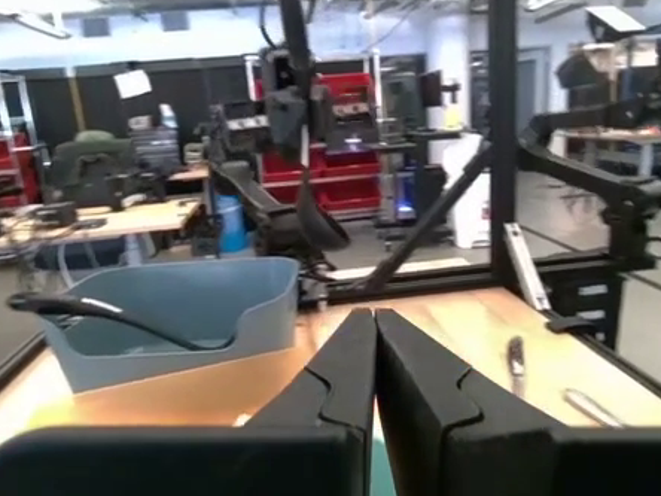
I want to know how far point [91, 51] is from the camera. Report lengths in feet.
13.7 ft
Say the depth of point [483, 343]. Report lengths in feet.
2.0 ft
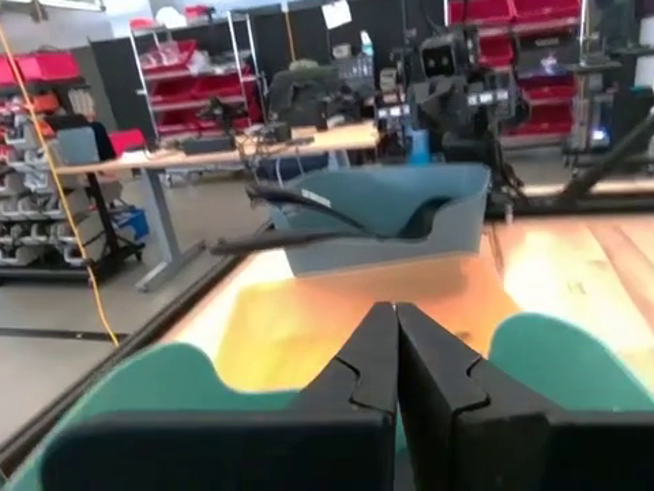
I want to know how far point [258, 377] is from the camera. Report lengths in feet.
1.4 ft
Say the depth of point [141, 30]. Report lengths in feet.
13.4 ft
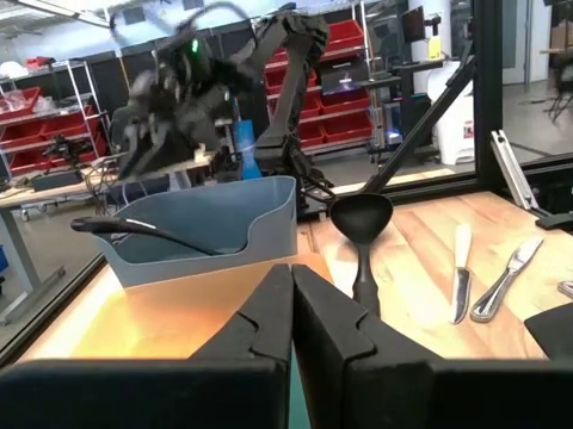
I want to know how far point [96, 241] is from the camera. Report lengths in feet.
1.6 ft
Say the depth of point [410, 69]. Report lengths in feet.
11.6 ft
